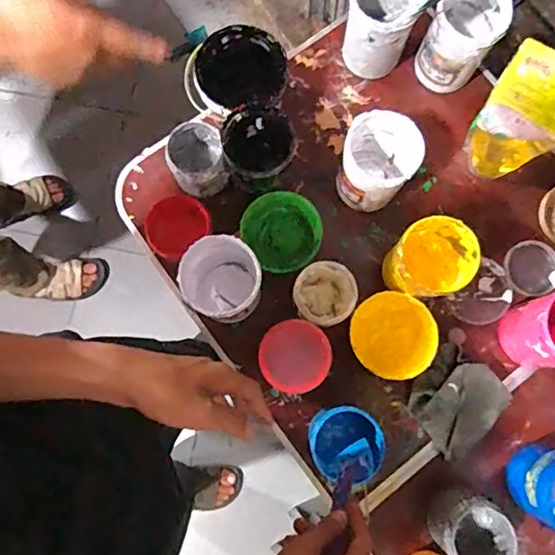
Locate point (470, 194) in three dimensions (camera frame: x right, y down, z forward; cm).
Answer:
(28.9, -12.5, 78.7)

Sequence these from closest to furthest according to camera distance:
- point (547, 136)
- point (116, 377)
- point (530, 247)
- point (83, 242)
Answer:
point (116, 377) → point (547, 136) → point (530, 247) → point (83, 242)

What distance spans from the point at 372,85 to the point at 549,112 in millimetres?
260

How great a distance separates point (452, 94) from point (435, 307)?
330mm

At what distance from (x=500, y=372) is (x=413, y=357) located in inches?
5.72

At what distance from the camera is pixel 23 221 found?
1453 millimetres

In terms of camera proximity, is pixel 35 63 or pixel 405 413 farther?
pixel 405 413

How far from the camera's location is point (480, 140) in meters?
0.743

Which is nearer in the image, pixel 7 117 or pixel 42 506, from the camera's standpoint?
pixel 42 506

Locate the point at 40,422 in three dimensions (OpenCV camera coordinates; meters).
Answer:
(-0.182, 0.111, 0.422)

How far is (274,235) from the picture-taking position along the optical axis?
78.1cm

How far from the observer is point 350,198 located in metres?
0.752

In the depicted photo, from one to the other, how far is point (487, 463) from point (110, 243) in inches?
42.39

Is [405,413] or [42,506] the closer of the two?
[42,506]

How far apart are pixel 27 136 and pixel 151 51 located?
4.156ft

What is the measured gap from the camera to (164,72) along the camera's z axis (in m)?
1.521

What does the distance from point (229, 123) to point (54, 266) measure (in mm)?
918

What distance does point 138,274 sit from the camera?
1445 millimetres

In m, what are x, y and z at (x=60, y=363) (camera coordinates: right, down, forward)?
(-0.160, 0.063, 0.401)

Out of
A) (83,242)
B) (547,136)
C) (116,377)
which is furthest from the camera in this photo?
(83,242)

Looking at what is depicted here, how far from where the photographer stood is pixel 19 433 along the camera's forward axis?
0.418 metres

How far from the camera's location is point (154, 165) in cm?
80.6

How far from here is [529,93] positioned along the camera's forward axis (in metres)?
0.667
